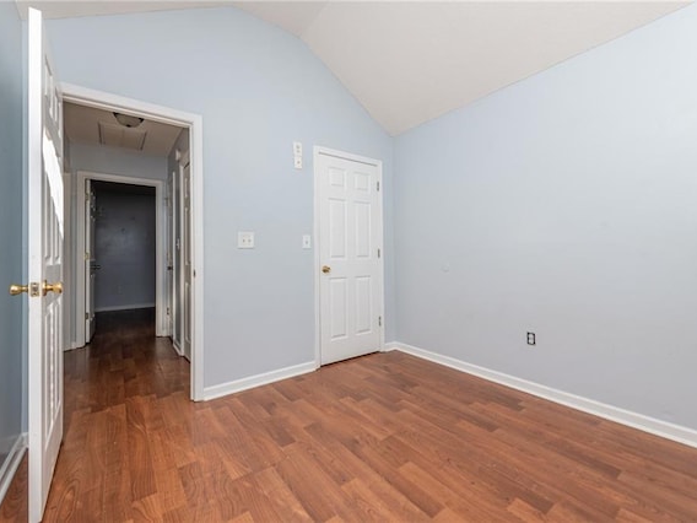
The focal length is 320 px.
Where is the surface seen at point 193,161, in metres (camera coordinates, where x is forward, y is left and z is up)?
(2.29, 1.12, 0.72)

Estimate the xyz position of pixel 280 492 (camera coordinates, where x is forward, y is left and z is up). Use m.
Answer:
(1.41, 0.30, -1.01)

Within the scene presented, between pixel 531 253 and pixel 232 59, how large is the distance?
271 centimetres

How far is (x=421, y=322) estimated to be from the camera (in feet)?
10.8

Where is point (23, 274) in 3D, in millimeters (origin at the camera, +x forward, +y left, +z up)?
(1753, 1802, -72)

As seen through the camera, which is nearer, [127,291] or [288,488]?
[288,488]

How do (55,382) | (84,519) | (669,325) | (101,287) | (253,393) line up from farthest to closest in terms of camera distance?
(101,287)
(253,393)
(669,325)
(55,382)
(84,519)

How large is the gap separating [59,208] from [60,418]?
1.12m

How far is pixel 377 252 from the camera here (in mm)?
3462

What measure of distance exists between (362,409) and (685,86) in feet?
8.67

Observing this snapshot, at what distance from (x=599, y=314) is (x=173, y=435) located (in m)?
2.72

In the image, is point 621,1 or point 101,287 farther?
point 101,287

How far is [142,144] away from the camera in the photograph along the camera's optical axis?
3.75m

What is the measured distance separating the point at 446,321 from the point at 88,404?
9.44 feet

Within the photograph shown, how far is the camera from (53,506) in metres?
1.29

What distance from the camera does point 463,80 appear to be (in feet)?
8.74

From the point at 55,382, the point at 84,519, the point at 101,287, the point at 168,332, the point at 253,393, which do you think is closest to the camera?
the point at 84,519

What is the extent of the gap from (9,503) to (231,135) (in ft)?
7.68

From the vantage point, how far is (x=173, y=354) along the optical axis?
3.40m

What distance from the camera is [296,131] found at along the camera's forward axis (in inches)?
111

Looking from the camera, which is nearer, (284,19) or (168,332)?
(284,19)

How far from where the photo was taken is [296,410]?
2150 mm

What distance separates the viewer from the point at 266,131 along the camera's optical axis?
263cm
